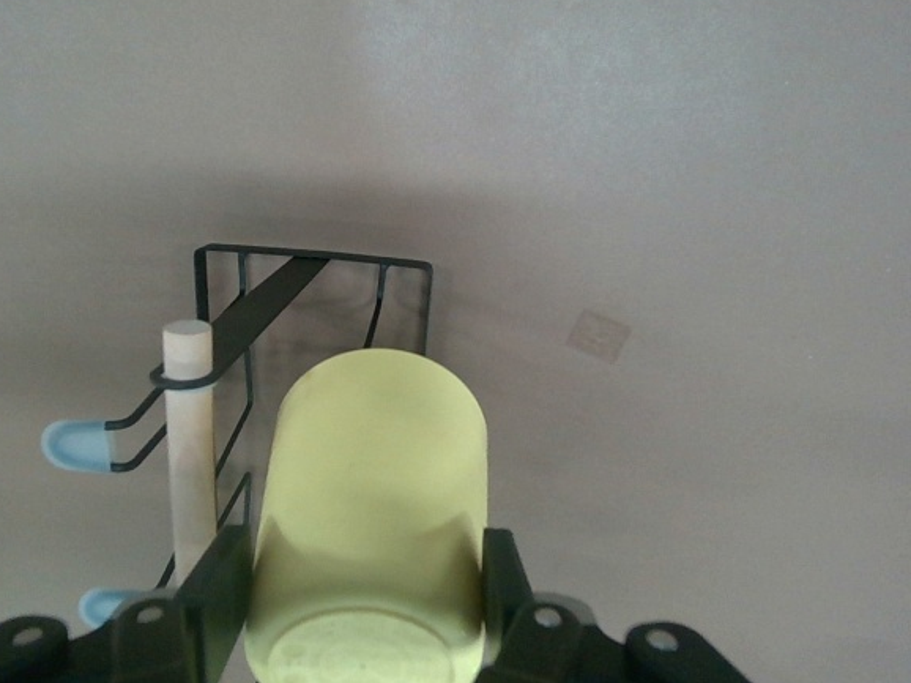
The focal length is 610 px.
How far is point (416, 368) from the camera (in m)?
0.199
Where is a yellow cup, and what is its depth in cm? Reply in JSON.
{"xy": [366, 612], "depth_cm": 12.7}
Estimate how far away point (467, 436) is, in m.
0.182
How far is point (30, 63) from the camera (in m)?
0.316
